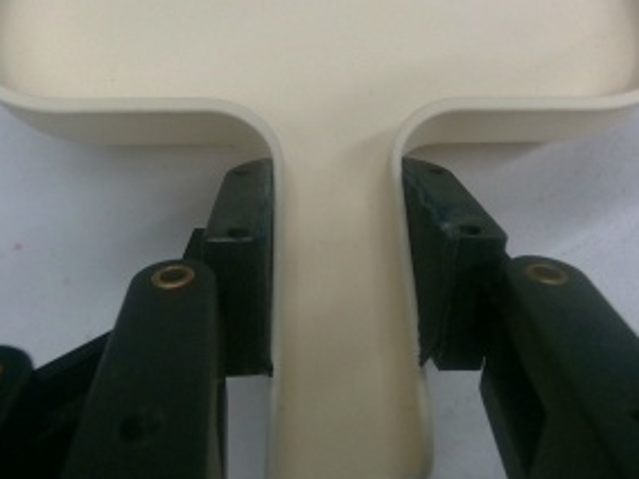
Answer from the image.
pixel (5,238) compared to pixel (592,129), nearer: Pixel (592,129)
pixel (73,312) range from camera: 13.2 centimetres
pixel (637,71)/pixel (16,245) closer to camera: Pixel (637,71)
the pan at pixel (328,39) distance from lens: 12.1 centimetres
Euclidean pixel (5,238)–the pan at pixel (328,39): 10.6 centimetres
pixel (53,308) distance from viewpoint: 13.2 centimetres
